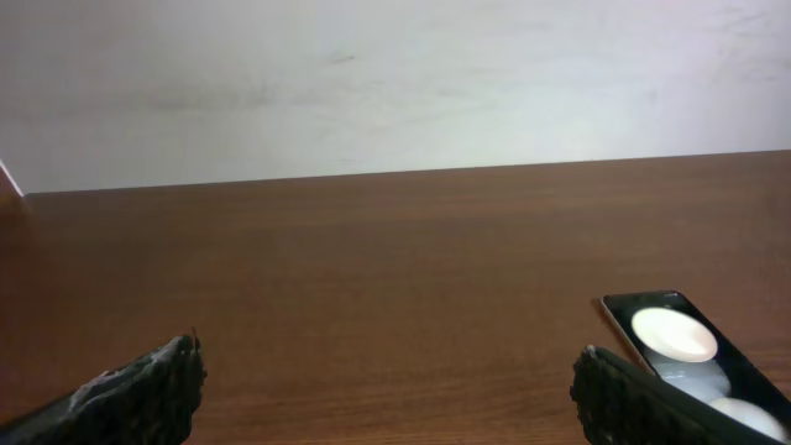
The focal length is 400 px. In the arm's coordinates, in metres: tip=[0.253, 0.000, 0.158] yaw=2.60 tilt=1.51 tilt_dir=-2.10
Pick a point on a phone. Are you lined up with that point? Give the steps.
Phone: at (721, 378)
Where the gripper would land if lowered straight down: below the picture
Gap right in the picture ≈ 0.216 m
Gap up in the picture ≈ 0.123 m
Picture right, in the arm's axes = (cos(yaw), sin(yaw)) = (cos(2.60), sin(2.60)) = (-0.857, 0.516)
Picture up, in the arm's axes = (-sin(yaw), cos(yaw)) = (-0.516, -0.857)
Move = gap right × picture right + gap up × picture up = 0.216 × (-0.857, 0.516) + 0.123 × (-0.516, -0.857) = (-0.249, 0.006) m
Goal = tip + move = (0.253, 0.000) + (-0.249, 0.006) = (0.004, 0.006) m
Distance to move = √((-0.249)² + 0.006²) = 0.249 m
Lined up (within 0.02 m)? 0.249 ≥ 0.02, so no
